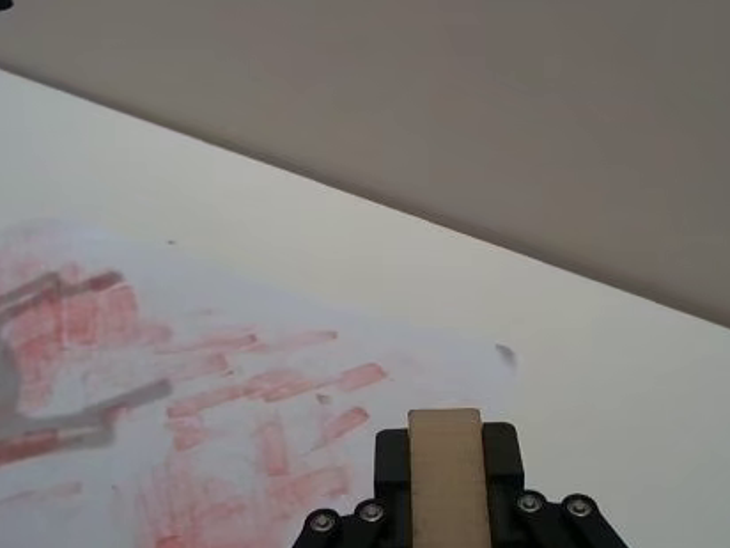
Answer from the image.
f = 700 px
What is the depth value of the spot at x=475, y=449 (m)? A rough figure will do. 0.15 m
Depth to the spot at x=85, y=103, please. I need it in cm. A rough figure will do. 49 cm
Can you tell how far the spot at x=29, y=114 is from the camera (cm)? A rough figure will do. 47 cm
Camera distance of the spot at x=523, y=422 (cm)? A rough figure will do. 30 cm
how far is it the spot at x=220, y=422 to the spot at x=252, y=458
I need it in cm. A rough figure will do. 2 cm
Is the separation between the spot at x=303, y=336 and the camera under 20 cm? no
